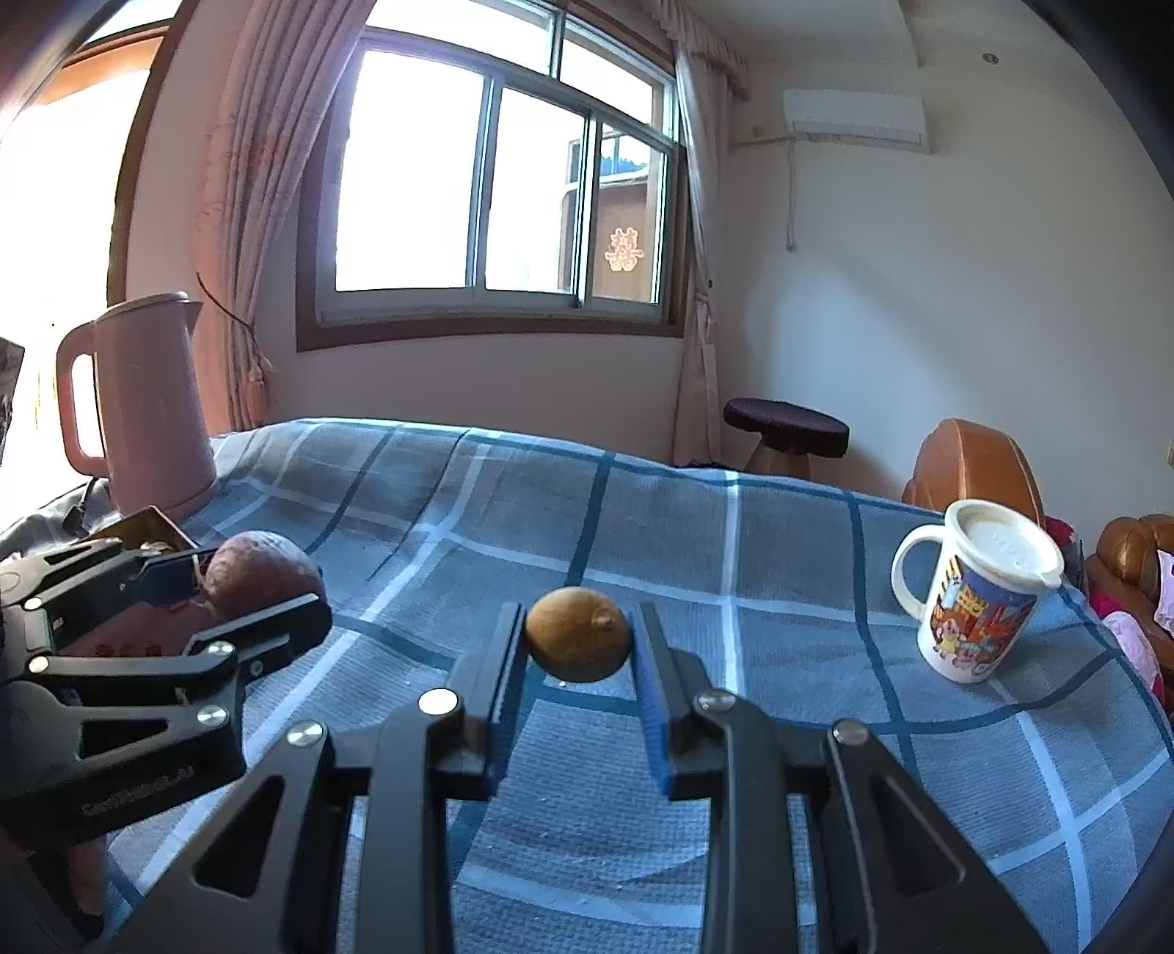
true width of the small yellow-brown fruit at pixel (577, 634): 2.6 centimeters
